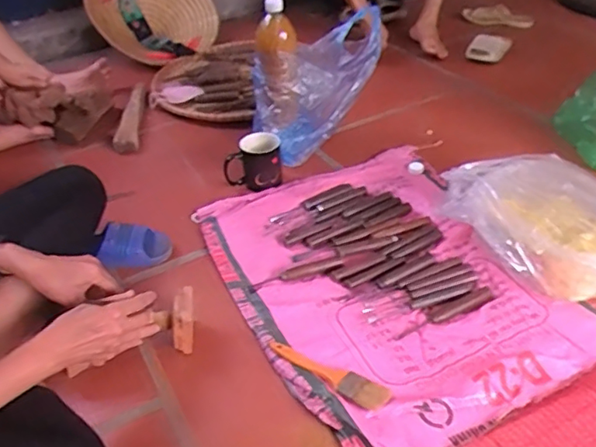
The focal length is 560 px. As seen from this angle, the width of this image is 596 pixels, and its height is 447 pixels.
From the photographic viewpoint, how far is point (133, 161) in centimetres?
118.1

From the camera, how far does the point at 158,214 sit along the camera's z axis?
1.119 m

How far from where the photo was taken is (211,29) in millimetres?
1686

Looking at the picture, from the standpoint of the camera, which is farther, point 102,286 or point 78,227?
point 78,227

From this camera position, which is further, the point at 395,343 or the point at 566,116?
the point at 566,116

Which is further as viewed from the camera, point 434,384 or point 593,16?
point 593,16

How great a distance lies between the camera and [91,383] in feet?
2.540

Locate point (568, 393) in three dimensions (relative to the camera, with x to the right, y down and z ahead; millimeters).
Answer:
(346, 218, 725)

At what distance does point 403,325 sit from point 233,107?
29.63 inches

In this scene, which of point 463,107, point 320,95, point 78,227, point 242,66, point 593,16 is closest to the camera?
point 78,227

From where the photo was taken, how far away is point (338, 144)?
125.3 centimetres

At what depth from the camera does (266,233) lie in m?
1.015

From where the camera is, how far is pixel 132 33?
5.070 ft

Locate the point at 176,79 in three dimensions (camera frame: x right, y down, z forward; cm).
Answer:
(-31.1, -36.9, 144.4)

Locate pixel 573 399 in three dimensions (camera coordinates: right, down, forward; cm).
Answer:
(35.0, 22.3, 71.8)

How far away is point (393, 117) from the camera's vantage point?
4.201ft

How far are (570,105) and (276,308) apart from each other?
2.483 ft

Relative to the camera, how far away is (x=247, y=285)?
0.909 meters

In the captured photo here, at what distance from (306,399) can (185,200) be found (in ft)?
1.764

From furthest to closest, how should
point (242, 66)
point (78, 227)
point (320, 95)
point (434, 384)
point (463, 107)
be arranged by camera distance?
point (242, 66) → point (463, 107) → point (320, 95) → point (78, 227) → point (434, 384)

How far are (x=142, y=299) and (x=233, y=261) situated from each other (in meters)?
0.229

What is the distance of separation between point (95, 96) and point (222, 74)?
32.6cm

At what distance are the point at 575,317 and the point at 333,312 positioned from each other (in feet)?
1.155
